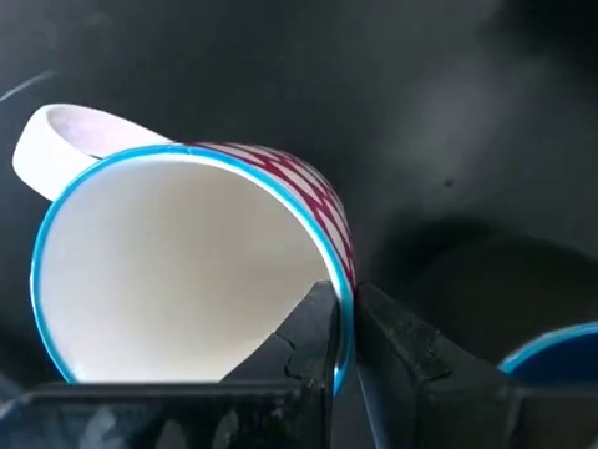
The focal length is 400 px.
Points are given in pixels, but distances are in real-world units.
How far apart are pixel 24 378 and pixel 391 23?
0.286m

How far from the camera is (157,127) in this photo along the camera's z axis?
21.5 centimetres

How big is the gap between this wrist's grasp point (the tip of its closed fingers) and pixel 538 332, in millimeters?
68

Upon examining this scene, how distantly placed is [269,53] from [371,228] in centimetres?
10.5

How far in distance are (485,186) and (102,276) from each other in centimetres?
18.2

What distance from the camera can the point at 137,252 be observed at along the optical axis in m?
0.132

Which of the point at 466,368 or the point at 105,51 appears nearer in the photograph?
the point at 466,368

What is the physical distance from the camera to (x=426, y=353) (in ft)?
0.219

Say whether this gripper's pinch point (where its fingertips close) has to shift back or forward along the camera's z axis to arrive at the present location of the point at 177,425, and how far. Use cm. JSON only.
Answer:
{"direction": "back", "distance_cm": 7.3}

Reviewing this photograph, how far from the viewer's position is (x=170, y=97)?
213 millimetres

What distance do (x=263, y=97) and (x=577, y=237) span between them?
181mm

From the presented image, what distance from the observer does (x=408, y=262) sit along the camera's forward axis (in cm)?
21.6

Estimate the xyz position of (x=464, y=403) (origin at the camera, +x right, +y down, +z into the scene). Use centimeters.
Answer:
(1.9, 2.0, 4.5)

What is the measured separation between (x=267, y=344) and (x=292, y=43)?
0.574ft

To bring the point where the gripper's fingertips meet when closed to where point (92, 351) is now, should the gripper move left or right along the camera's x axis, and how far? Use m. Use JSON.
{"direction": "left", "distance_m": 0.073}

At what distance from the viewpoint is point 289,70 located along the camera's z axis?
206 mm

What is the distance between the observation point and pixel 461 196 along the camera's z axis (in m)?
0.210

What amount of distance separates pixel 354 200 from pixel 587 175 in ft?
0.399

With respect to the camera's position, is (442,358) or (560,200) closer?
(442,358)

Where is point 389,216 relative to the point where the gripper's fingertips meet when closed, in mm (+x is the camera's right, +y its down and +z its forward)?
(36, -24, 104)

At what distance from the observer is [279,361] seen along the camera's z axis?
2.53 inches

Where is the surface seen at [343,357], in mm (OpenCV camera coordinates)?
(10, 31, 94)

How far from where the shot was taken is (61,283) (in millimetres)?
114

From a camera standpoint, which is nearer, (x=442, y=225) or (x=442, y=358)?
(x=442, y=358)

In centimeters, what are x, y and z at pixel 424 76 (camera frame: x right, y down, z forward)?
(6.3, -7.5, 20.3)
